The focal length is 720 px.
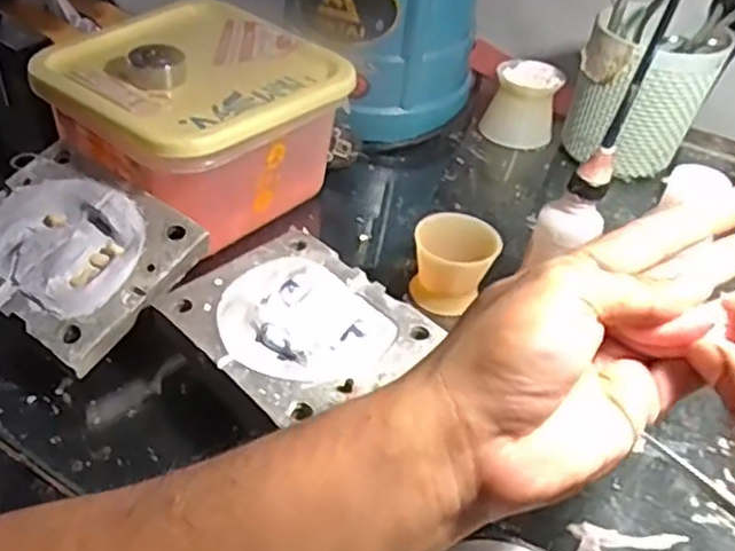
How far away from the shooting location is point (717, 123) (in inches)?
27.91

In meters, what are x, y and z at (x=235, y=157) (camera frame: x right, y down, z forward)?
(-0.081, -0.071, 0.436)

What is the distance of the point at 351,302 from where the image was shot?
0.42 m

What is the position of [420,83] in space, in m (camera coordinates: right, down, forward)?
(0.040, -0.155, 0.603)

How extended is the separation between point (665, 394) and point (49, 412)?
0.30 m

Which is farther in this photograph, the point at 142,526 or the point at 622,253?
the point at 622,253

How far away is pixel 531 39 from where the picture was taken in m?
0.79

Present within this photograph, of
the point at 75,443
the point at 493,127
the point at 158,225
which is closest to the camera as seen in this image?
the point at 75,443

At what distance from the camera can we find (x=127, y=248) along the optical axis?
0.41 metres

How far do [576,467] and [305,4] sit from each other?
0.44 metres

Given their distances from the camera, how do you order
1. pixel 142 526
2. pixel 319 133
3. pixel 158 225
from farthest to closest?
1. pixel 319 133
2. pixel 158 225
3. pixel 142 526

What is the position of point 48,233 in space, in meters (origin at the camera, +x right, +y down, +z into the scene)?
(-0.188, -0.025, 0.409)

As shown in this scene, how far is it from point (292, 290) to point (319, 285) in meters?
0.02

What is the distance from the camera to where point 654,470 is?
40.7 centimetres

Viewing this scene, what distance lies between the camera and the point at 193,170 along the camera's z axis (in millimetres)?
416

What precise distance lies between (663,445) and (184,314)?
274 millimetres

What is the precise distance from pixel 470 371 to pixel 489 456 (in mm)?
29

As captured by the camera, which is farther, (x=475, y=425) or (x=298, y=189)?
(x=298, y=189)

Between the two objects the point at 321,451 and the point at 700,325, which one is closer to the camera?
the point at 321,451

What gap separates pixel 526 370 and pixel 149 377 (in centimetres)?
26.7

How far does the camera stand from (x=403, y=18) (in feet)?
1.84

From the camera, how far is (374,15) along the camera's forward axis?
0.56 metres

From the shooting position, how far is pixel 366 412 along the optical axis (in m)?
0.25
